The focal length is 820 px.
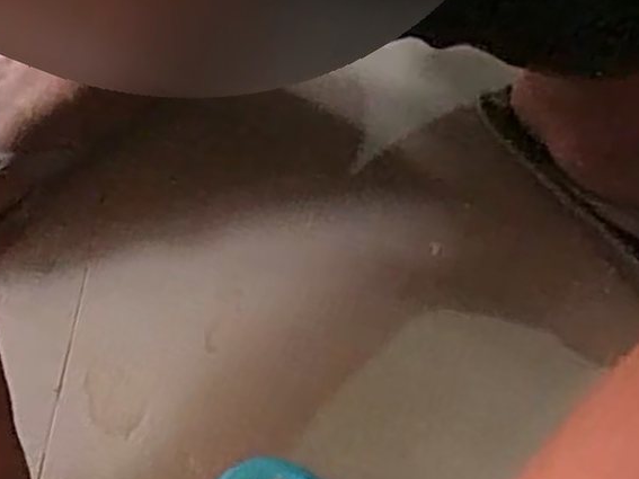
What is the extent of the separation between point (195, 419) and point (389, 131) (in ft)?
0.821

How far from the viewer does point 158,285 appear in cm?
46.8

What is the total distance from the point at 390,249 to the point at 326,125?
0.101m

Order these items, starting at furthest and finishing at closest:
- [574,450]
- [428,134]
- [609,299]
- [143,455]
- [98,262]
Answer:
[428,134] > [609,299] > [98,262] > [143,455] > [574,450]

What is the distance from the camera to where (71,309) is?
1.448ft

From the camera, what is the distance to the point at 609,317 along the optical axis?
1.677ft

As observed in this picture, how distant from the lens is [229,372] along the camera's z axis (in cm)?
44.8

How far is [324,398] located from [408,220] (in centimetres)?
13.7

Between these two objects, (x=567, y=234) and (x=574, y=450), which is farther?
(x=567, y=234)

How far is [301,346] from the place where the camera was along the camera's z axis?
47.0cm

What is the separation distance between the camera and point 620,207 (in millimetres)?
553

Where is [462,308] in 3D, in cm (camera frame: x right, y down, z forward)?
(7.9, 4.0, 50.4)

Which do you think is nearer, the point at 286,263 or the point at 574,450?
the point at 574,450

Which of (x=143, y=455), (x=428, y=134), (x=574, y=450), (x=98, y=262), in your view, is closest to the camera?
(x=574, y=450)

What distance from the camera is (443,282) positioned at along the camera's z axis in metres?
0.511

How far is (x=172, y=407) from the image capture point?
0.423 m

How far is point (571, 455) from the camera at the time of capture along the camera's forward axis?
262 mm

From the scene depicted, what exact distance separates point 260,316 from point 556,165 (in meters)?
0.226

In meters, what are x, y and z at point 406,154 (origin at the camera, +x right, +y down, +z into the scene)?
(0.054, -0.055, 0.567)

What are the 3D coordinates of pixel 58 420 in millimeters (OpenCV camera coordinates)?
(-132, 93, 400)

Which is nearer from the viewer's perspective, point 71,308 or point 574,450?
point 574,450

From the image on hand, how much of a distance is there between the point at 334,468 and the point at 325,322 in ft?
0.283

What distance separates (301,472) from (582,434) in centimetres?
15.6
